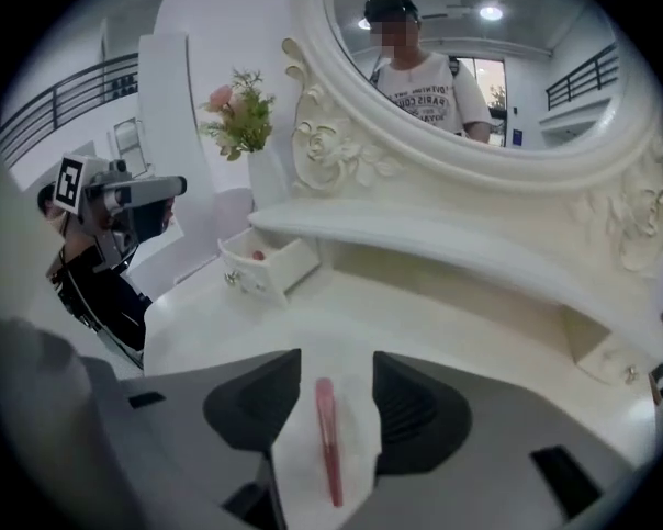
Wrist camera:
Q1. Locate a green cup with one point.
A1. Not in frame.

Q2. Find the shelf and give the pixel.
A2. (422,223)

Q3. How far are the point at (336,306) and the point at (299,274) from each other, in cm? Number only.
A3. 7.1

